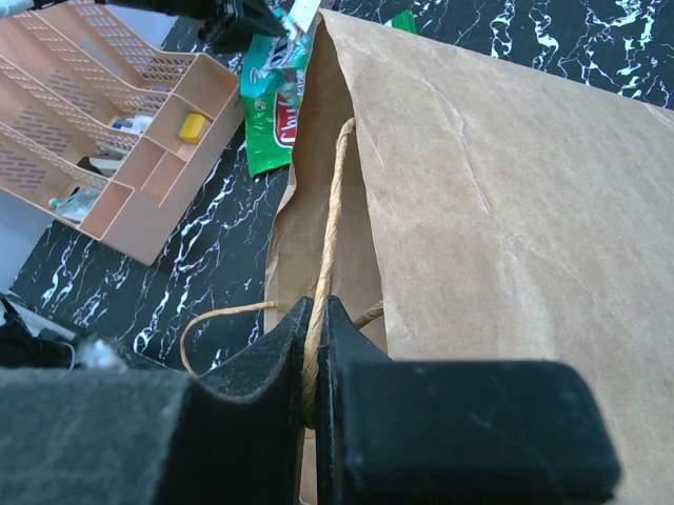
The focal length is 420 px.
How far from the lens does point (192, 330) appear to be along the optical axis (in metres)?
0.529

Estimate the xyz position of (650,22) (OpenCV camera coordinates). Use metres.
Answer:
(0.351, -0.263, 0.461)

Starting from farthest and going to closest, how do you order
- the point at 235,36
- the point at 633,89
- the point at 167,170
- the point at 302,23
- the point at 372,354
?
the point at 302,23, the point at 167,170, the point at 235,36, the point at 633,89, the point at 372,354

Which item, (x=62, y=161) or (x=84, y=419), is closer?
(x=84, y=419)

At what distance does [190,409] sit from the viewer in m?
0.032

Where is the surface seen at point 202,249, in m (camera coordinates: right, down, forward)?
(-0.190, -0.009, 0.583)

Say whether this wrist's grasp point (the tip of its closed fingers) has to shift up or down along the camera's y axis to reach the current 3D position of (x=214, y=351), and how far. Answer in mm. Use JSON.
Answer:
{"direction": "down", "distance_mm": 99}

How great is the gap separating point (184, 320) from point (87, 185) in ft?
1.276

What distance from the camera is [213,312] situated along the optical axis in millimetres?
513

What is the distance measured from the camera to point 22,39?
0.655 meters

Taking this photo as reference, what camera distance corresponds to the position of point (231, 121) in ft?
2.142

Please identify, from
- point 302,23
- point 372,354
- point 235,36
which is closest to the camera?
point 372,354

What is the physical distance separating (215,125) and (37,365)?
40.6cm

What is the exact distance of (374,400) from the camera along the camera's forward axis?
32 mm

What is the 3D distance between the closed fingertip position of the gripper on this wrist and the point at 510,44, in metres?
0.526

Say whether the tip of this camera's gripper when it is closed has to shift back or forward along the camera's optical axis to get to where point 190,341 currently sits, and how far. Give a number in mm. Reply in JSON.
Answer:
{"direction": "forward", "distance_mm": 374}

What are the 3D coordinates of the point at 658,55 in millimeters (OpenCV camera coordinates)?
(344, -216, 440)

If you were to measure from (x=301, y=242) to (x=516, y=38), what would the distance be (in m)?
0.433

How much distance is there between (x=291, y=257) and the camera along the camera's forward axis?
306mm

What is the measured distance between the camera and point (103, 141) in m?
0.747

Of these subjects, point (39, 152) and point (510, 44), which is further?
point (39, 152)

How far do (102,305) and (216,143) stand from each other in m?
0.300

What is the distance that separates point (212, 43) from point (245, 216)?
8.74 inches

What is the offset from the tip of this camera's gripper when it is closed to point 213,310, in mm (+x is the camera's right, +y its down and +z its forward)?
(-151, 53, 380)

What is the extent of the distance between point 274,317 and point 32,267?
2.137 feet

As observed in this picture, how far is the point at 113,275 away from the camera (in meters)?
0.636
